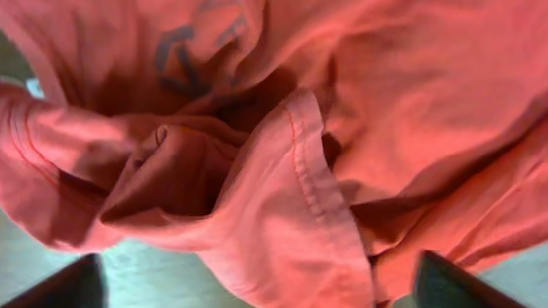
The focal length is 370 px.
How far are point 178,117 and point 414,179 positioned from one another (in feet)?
0.432

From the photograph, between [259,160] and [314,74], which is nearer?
[259,160]

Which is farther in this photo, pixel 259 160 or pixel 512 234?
pixel 512 234

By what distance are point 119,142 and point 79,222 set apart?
0.143 ft

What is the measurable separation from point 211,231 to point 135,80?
0.303ft

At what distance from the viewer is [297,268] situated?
211 mm

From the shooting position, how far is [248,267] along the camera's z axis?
7.79 inches

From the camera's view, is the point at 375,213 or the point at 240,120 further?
the point at 375,213

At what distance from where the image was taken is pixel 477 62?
17.9cm

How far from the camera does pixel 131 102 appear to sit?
19.2cm

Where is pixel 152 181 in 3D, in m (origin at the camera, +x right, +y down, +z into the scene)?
(-0.052, 0.012, 0.157)

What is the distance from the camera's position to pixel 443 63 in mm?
180

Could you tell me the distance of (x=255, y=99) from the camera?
191 mm

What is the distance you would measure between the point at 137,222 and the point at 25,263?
16.6cm

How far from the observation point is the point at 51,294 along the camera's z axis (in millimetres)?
72

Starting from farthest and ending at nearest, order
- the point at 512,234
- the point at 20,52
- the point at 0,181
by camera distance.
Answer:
the point at 512,234 > the point at 20,52 > the point at 0,181

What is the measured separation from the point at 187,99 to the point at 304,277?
4.76 inches

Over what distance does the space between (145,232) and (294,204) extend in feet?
0.251

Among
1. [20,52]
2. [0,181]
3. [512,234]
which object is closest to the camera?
[0,181]

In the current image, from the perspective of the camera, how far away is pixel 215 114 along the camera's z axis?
0.192m

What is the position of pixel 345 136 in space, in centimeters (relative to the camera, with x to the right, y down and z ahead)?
(3.7, -0.9, 19.2)

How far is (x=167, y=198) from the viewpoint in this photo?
159mm

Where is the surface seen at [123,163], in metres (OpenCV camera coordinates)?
(-0.071, 0.005, 0.171)
